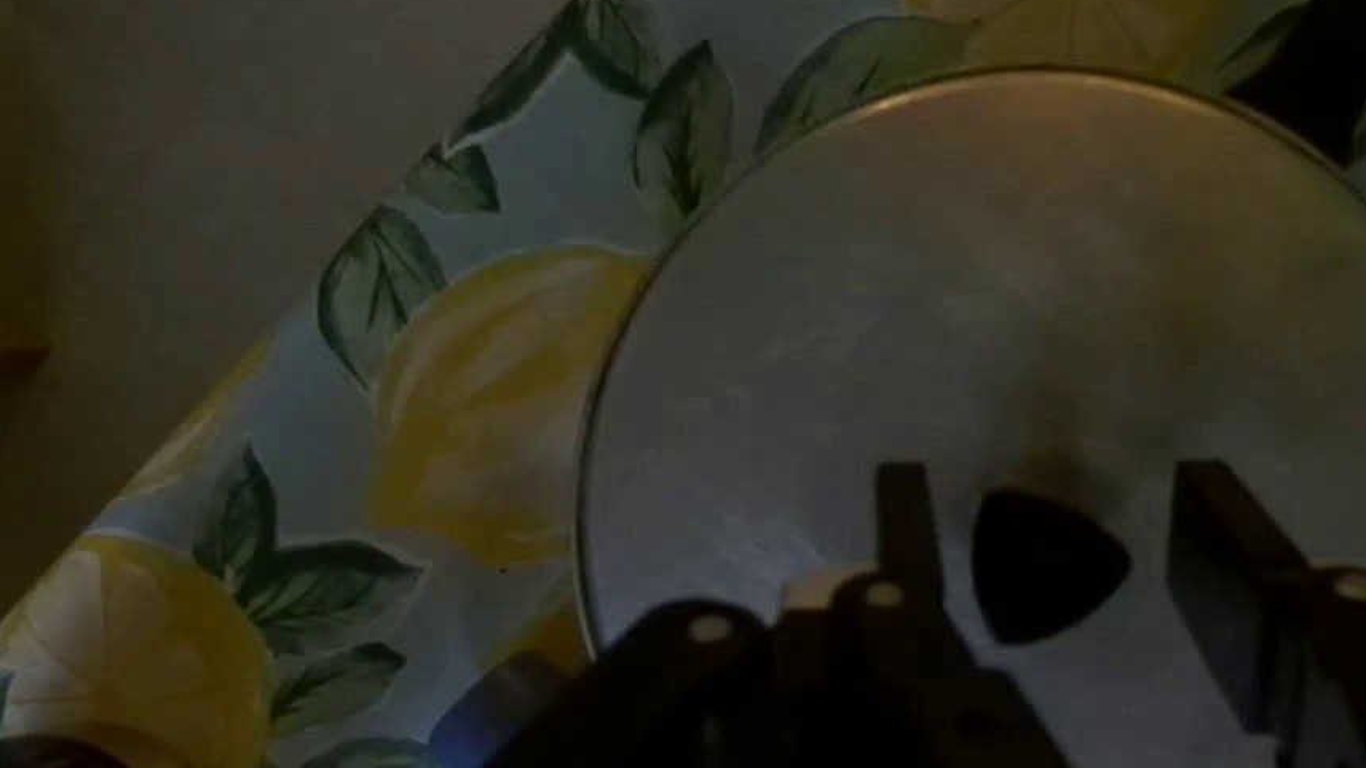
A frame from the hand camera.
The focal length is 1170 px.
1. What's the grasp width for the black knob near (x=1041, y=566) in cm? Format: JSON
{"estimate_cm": 2.3}
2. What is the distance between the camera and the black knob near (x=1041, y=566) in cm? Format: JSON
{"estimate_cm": 17.6}
